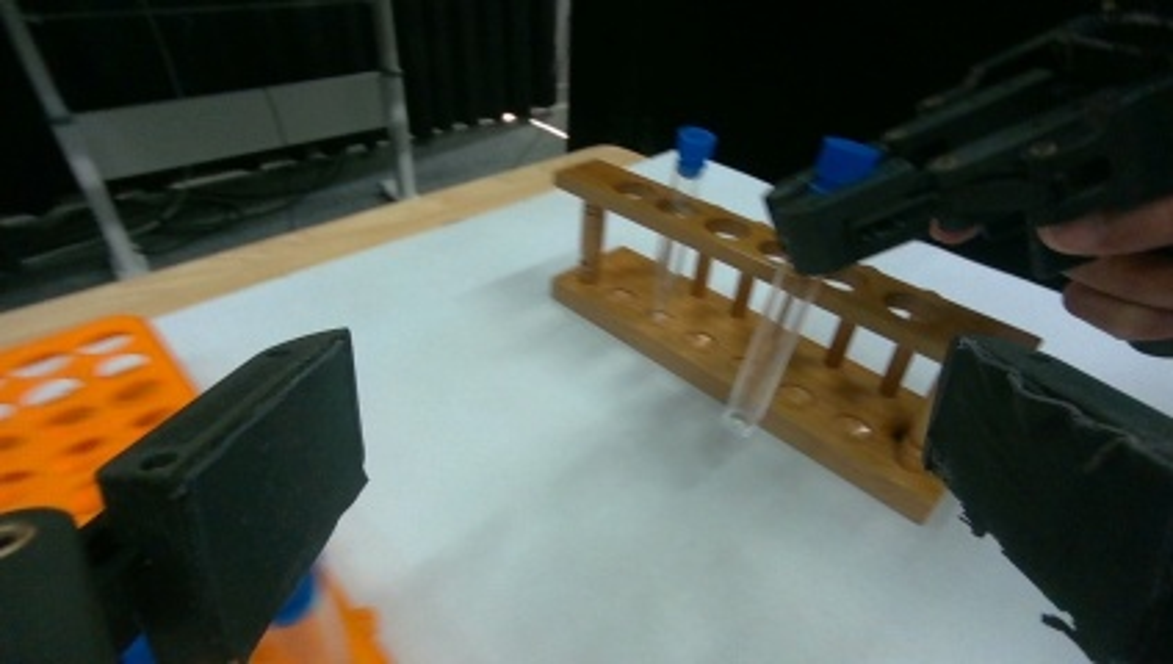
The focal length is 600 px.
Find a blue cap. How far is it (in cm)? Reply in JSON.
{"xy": [847, 159], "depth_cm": 17.7}
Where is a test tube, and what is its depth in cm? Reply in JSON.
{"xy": [695, 139], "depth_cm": 27.8}
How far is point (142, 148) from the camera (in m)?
1.396
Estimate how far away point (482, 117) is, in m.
2.425
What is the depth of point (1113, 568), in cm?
6.2
